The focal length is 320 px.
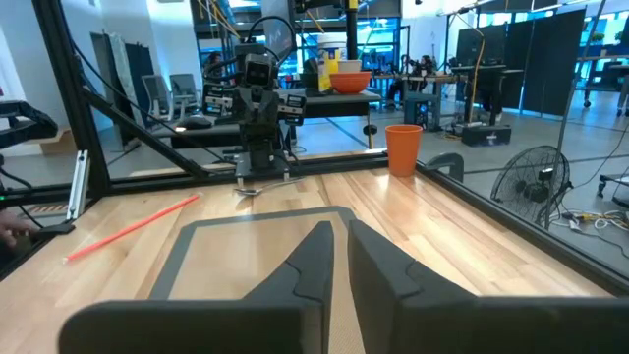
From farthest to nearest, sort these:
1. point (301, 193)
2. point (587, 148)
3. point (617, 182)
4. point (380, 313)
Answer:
1. point (587, 148)
2. point (617, 182)
3. point (301, 193)
4. point (380, 313)

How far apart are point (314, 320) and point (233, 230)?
1.650ft

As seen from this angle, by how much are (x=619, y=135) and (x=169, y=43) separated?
632.4 centimetres

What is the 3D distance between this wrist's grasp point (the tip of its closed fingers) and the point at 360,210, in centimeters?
46.9

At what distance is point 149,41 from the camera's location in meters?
4.934

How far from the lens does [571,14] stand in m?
4.204

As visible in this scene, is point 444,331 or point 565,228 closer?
point 444,331

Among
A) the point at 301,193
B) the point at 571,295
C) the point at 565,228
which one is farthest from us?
the point at 565,228

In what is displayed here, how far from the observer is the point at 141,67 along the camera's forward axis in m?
4.855

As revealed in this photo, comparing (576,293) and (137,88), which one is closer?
(576,293)

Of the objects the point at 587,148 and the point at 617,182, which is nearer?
the point at 617,182

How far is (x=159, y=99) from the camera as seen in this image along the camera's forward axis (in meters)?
4.933

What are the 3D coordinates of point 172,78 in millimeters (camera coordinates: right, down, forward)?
(-2197, -1596, 5002)

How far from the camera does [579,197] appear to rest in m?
2.475

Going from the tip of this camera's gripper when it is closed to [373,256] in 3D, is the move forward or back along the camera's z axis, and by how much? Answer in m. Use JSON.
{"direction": "back", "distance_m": 0.031}

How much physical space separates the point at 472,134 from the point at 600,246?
245.8 centimetres

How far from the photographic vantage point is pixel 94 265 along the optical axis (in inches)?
17.60

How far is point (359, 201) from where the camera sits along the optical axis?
61.3 centimetres

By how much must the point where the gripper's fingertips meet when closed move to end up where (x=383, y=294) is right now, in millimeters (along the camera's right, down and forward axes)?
(5, 7, -38)

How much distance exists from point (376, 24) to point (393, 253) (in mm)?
5352

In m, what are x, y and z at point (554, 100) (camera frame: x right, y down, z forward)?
(3.525, -1.146, 4.593)

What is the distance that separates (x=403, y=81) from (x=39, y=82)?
5134mm

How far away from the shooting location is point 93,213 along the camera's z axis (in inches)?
24.39

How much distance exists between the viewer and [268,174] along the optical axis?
73.7 centimetres

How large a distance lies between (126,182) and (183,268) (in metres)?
0.417

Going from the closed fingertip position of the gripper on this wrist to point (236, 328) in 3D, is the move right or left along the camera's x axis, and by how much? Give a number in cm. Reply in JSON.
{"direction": "left", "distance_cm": 1.9}

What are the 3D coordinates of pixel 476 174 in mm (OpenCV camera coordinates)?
(1599, -50, 3101)
